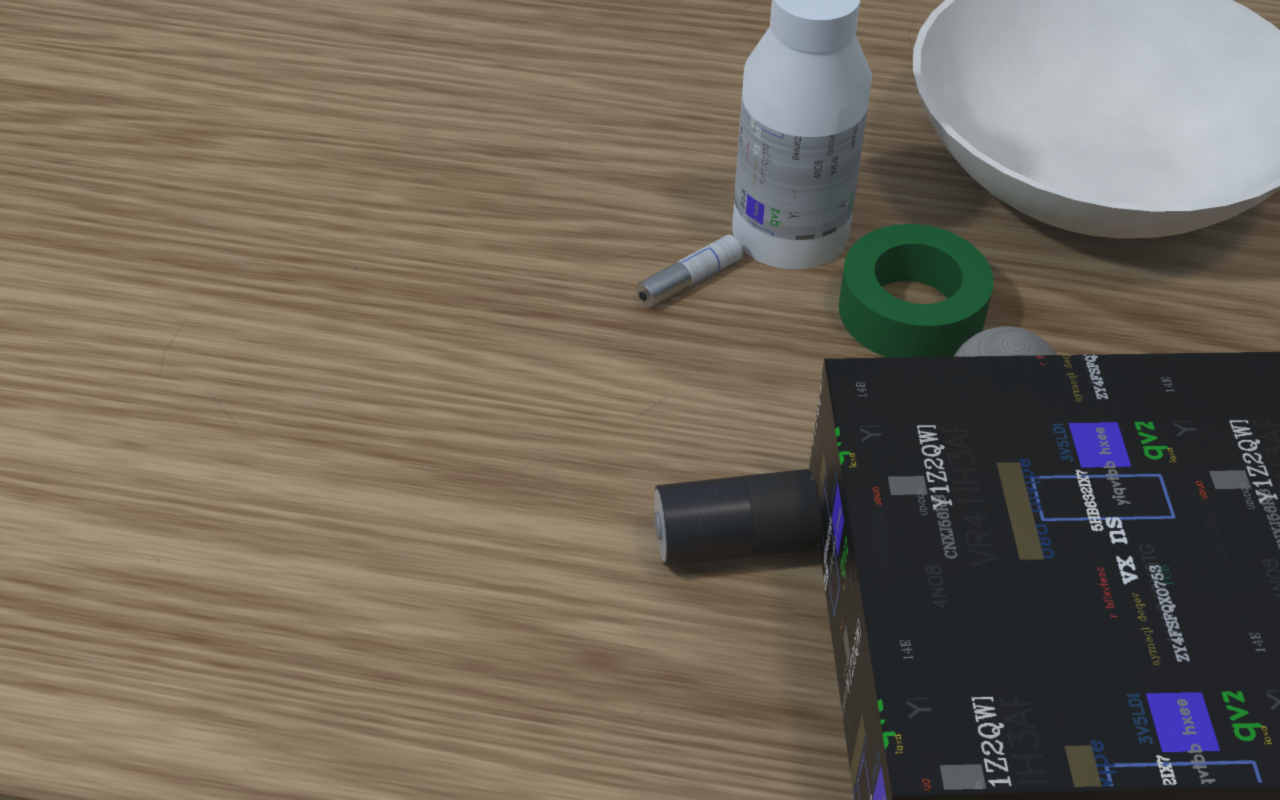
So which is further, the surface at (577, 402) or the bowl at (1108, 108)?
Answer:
The bowl at (1108, 108).
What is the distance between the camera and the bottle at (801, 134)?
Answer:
Around 0.578 meters.
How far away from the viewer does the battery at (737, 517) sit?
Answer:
Around 0.513 meters.
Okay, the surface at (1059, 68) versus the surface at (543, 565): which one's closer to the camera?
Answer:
The surface at (543, 565).
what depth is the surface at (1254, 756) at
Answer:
Around 0.421 meters.
